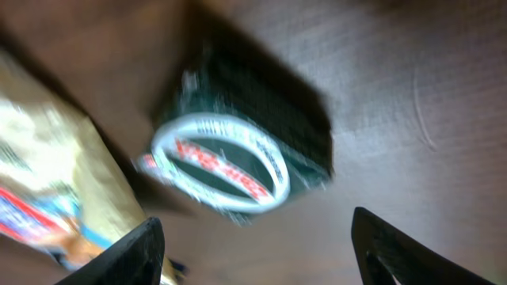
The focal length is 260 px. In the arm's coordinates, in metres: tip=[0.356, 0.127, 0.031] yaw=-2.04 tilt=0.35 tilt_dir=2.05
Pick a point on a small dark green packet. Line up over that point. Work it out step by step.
Small dark green packet: at (240, 151)
Where the gripper would land: (260, 195)
Error right in the image ≈ -0.009 m
Error up in the image ≈ 0.024 m
Image right, in the arm's axes = (cos(yaw), sin(yaw)) = (cos(-2.04), sin(-2.04)) = (-0.452, -0.892)
Image up, in the arm's axes = (-sin(yaw), cos(yaw)) = (0.892, -0.452)
Move = error right · image right + error up · image up = -0.009 · (-0.452, -0.892) + 0.024 · (0.892, -0.452) = (0.025, -0.003) m
New position = tip + move = (0.356, 0.127) + (0.025, -0.003) = (0.381, 0.124) m
Distance to move = √(0.025² + (-0.003)²) = 0.025 m
Already lined up (within 0.02 m)? 0.025 ≥ 0.02, so no
